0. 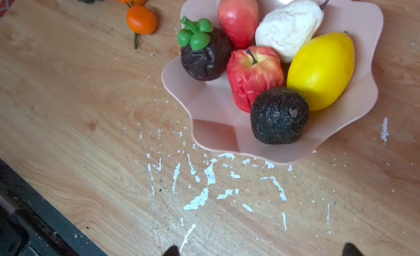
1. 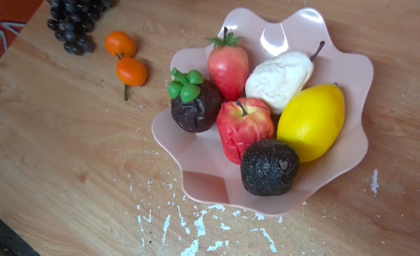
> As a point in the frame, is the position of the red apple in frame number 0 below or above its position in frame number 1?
Above.
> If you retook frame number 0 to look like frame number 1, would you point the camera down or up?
Up.
